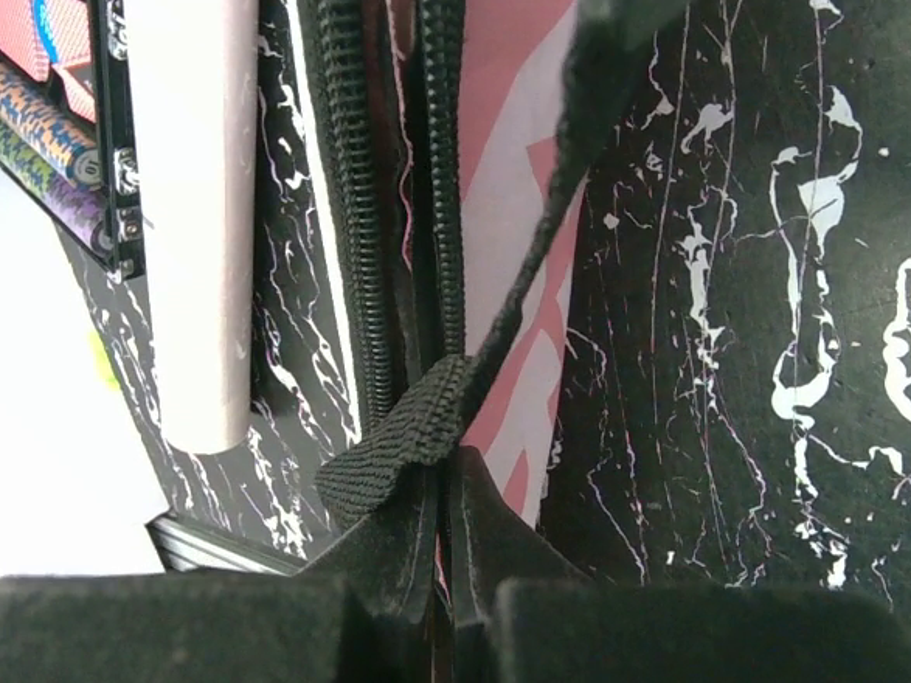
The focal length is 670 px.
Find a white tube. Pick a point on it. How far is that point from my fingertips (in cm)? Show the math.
Where the fingertips would meet: at (446, 463), depth ≈ 14.9 cm
White tube: at (190, 31), depth ≈ 33.0 cm
Ahead = object depth - fingertip depth = 33.0 - 14.9 = 18.1 cm
Right of the fingertips ≈ -12.9 cm
Down from the fingertips ≈ -18.9 cm
Distance = √(ahead² + right² + down²) = √(18.1² + (-12.9)² + (-18.9)²) = 29.2 cm
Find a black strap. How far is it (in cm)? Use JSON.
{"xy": [418, 432], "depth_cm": 11.7}
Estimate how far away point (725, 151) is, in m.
0.240
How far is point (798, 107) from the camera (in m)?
0.220
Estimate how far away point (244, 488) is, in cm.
61.2
